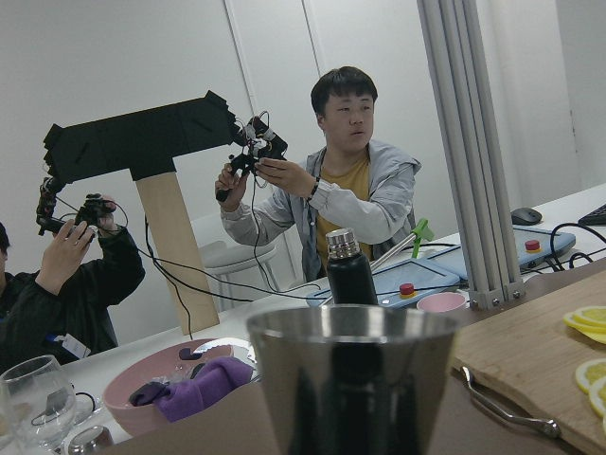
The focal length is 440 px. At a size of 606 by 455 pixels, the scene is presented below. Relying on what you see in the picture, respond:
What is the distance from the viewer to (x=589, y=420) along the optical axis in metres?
0.324

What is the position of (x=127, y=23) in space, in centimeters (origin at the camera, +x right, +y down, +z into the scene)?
(-86.1, -101.0, 214.7)

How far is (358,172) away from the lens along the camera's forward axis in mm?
1366

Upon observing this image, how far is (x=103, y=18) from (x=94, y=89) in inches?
13.48

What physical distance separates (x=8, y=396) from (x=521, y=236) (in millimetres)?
1063

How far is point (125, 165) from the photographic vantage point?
3.328 feet

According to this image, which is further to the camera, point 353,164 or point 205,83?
point 205,83

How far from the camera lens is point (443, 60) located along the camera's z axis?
518 millimetres

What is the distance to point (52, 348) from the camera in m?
1.113

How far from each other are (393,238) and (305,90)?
1.405 metres

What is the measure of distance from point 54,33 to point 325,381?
2.425 m

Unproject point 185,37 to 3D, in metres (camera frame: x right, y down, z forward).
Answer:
(-0.600, -0.975, 2.229)

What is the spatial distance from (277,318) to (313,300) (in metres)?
0.763

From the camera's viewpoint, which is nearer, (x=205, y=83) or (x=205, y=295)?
(x=205, y=295)

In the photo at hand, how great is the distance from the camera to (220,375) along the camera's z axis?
0.607 metres

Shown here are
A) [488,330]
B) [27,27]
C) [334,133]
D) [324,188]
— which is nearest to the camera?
[488,330]

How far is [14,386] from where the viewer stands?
51.4 centimetres

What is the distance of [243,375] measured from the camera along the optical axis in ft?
2.022

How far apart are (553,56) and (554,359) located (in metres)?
2.207

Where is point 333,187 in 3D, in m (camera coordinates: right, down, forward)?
(0.078, -0.110, 1.136)

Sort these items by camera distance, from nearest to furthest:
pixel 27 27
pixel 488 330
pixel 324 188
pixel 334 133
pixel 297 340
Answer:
1. pixel 297 340
2. pixel 488 330
3. pixel 324 188
4. pixel 334 133
5. pixel 27 27

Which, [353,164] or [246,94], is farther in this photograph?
[246,94]

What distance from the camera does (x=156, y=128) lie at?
1.020 m
